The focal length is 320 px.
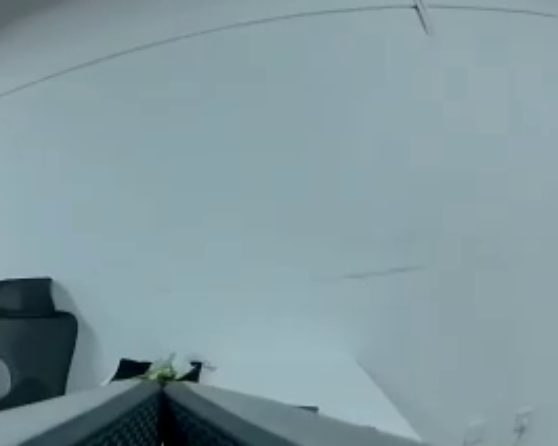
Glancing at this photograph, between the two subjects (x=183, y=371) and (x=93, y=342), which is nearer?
(x=183, y=371)

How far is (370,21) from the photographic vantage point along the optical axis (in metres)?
1.295

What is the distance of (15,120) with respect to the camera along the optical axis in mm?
1162

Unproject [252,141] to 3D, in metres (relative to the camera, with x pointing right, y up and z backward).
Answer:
(-0.092, 0.314, -1.218)

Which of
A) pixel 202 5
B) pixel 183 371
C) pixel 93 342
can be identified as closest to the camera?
pixel 183 371

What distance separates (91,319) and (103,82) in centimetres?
106.6

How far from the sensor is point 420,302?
120.9 centimetres

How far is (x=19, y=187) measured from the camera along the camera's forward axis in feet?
3.731

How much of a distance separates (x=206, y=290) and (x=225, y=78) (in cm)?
85.3

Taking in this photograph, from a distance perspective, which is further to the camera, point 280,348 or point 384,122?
point 384,122

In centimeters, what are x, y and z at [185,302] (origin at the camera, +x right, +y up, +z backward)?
(-34.3, -30.7, -115.1)

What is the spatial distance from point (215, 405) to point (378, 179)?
1.232m

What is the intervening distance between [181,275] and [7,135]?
3.775 ft

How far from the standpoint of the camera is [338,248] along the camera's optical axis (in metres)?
1.205

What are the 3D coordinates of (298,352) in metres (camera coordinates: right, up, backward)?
(0.090, -0.477, -1.164)

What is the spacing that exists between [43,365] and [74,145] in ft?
3.199

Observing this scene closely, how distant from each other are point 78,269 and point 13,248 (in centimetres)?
38.6

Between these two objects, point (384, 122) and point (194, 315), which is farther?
point (384, 122)

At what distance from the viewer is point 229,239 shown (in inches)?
46.52

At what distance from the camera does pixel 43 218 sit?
1.135 meters

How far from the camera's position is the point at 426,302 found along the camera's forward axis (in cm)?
121.0

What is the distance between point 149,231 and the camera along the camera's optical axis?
1.163 m

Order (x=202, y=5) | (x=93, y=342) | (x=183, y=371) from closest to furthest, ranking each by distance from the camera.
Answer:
(x=183, y=371) < (x=93, y=342) < (x=202, y=5)
